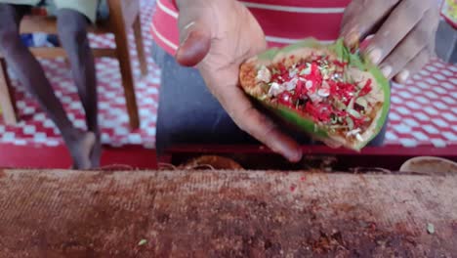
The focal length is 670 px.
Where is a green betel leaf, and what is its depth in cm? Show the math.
Position in the image: (344, 58)
Edge pixels: (258, 58), (390, 99)
Size in pixels = sqrt((390 - 258)^2 + (99 - 58)^2) = 138 px
Actual size: about 11.0 cm
Distance = focal length * actual size / size in pixels = 670 * 11.0 / 138 = 53.4 cm
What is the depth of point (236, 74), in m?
0.55
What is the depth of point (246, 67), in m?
0.55
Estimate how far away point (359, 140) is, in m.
0.51
